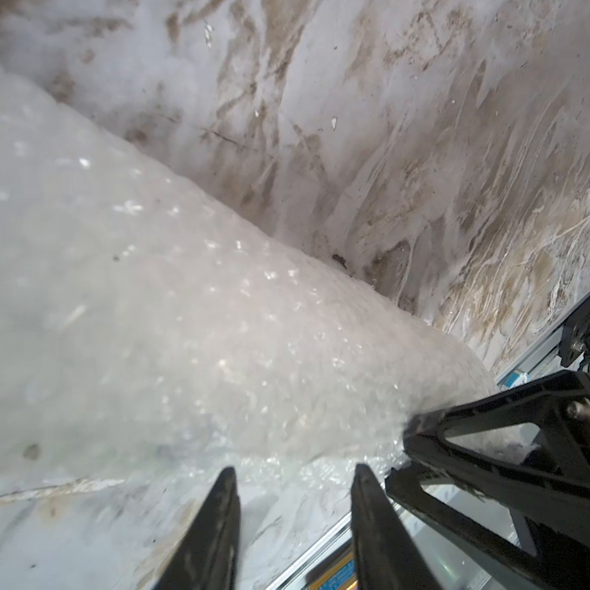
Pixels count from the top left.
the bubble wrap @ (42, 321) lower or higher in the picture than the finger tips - Higher
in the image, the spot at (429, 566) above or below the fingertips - Below
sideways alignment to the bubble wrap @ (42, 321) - Left 5 centimeters
